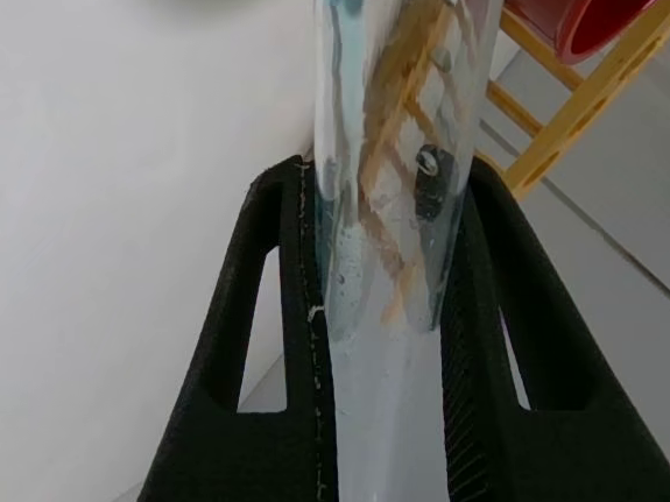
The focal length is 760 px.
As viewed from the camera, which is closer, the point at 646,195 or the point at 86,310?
the point at 86,310

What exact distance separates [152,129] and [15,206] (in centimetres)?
5.0

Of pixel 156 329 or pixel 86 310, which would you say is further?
pixel 156 329

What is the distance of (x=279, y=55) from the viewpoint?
10.73 inches

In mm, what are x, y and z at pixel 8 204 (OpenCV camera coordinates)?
(-96, -14, 218)

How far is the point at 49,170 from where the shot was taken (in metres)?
0.221

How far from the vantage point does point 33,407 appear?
1.169 feet

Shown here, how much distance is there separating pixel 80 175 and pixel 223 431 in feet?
0.458

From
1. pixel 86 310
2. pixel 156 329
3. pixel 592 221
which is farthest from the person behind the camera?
pixel 592 221

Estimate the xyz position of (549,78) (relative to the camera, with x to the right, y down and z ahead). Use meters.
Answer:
(0.143, -0.116, 0.508)

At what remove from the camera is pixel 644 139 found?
48.9cm

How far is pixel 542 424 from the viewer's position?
120 mm

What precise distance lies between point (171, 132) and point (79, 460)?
1.036 ft

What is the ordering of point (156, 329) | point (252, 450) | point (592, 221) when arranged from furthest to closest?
1. point (592, 221)
2. point (156, 329)
3. point (252, 450)

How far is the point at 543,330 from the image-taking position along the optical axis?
142 millimetres

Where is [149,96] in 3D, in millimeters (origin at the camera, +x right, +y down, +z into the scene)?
(-58, -48, 231)

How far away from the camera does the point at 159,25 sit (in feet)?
0.680

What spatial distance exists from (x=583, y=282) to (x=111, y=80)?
1.342ft

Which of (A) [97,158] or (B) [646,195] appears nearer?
(A) [97,158]

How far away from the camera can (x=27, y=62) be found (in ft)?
0.589

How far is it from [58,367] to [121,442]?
0.702ft

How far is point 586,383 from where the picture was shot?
0.128 m

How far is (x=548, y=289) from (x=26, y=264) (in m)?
0.179
